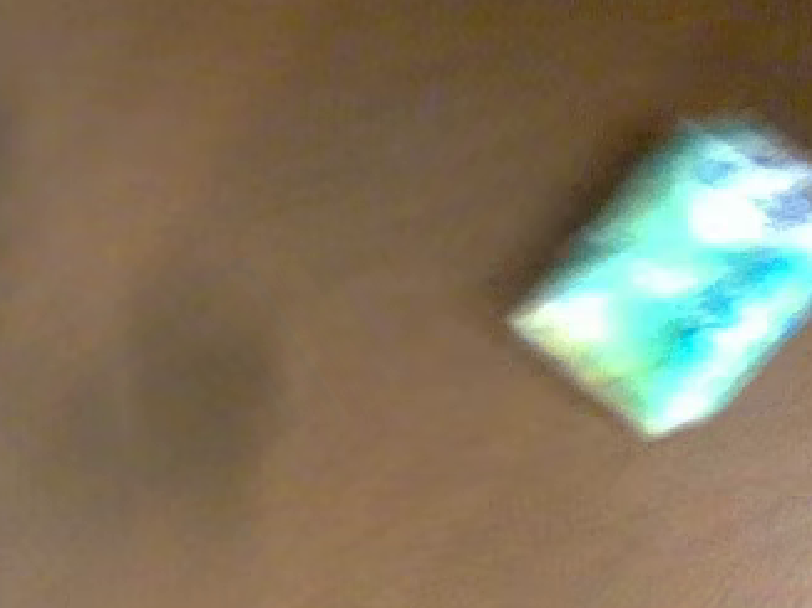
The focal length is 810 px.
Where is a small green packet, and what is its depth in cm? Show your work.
Location: (733, 236)
Opposite edges: (615, 198), (783, 342)
Span in the image = √((783 − 615)² + (342 − 198)²) = 221 px
Actual span ≈ 6.2 cm
Depth = focal length × actual span / span in the image = 810 × 6.2 / 221 = 22.7 cm
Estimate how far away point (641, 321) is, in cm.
22.8
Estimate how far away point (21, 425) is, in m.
0.286
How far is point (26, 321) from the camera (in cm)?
28.7
